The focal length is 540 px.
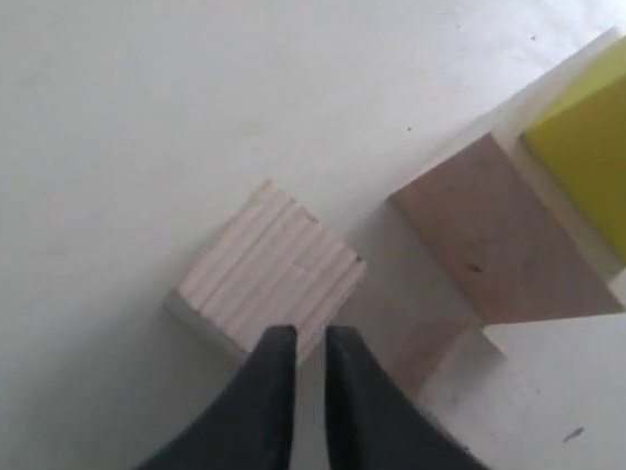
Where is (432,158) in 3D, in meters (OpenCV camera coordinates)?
(0.057, -0.037, 0.261)

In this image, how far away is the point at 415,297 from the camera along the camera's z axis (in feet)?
0.824

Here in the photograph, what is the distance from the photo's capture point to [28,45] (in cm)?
21.8

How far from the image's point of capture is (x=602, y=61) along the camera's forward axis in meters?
0.191

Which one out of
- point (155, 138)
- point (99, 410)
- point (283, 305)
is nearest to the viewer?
point (283, 305)

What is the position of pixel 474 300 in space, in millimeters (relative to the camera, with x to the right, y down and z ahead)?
(75, 30, 257)

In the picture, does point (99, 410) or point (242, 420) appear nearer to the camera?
point (242, 420)

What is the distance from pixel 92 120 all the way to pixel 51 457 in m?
0.126

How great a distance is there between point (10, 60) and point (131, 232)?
82mm

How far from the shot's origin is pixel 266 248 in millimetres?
181

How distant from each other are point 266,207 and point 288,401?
106mm

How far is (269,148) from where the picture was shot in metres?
0.243

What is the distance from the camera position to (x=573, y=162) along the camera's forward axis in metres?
0.180

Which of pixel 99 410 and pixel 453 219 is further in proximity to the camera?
pixel 453 219

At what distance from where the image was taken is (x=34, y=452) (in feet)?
0.634

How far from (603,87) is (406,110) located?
0.397 feet

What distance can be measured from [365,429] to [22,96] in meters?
0.199

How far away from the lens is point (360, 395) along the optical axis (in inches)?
3.45

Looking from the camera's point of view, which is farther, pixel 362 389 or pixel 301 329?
pixel 301 329

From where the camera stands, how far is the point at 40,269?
8.06 inches

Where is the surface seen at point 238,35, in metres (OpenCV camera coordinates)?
(-0.034, -0.091, 0.248)

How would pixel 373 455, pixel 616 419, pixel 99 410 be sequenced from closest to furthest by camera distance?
pixel 373 455, pixel 99 410, pixel 616 419

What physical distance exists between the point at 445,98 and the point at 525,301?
0.112 metres
